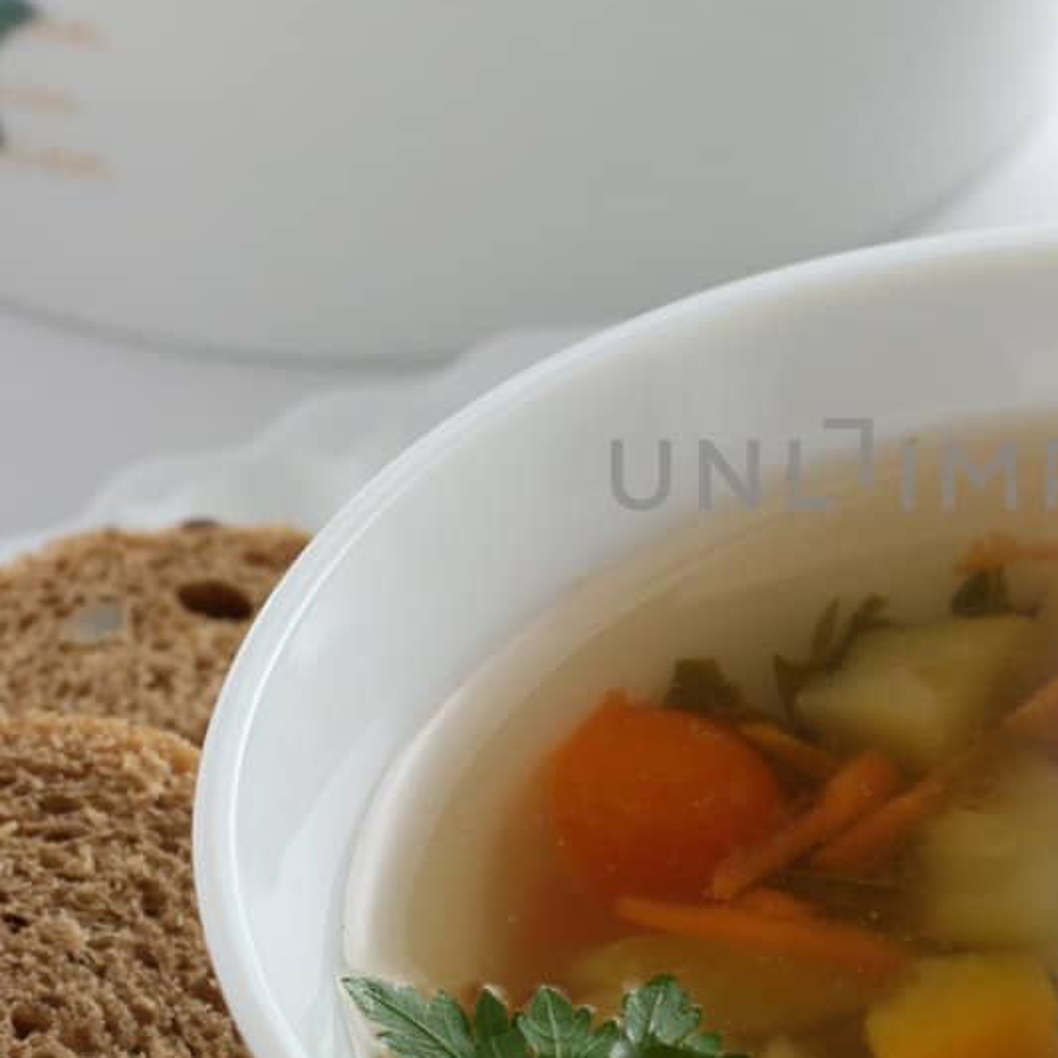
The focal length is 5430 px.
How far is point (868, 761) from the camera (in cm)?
42.1
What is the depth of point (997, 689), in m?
0.43
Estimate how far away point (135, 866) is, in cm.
42.3
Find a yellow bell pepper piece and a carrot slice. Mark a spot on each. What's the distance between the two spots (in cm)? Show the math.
Yellow bell pepper piece: pixel (967, 1035), depth ≈ 39.4 cm
Carrot slice: pixel (769, 933), depth ≈ 40.5 cm
Difference across the image ≈ 1.6 cm
Depth difference = 40.5 − 39.4 = 1.1 cm
Straight-line distance = √(difference across the image² + depth difference²) = √(1.6² + 1.1²) = 1.9 cm
